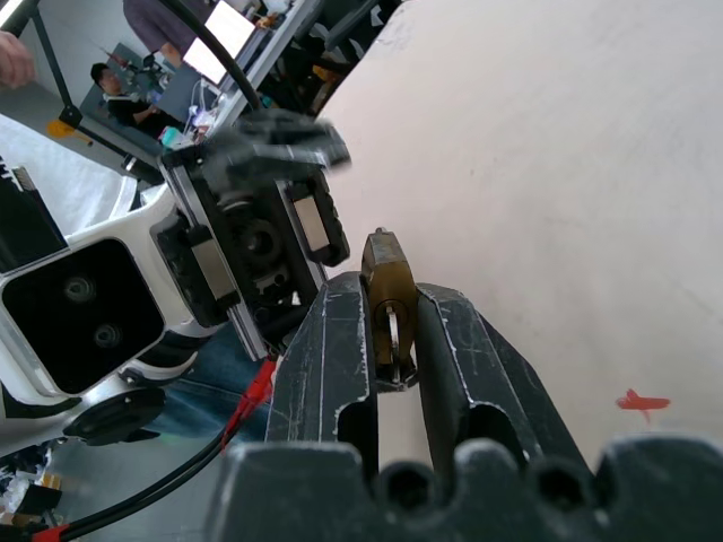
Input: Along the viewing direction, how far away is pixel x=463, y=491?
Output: 6cm
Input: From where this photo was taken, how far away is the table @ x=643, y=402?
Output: 15cm
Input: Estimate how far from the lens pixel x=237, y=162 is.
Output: 13cm
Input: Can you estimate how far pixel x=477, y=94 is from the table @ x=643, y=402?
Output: 25cm
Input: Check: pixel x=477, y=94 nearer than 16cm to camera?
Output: no
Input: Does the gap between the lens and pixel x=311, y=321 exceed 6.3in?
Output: no
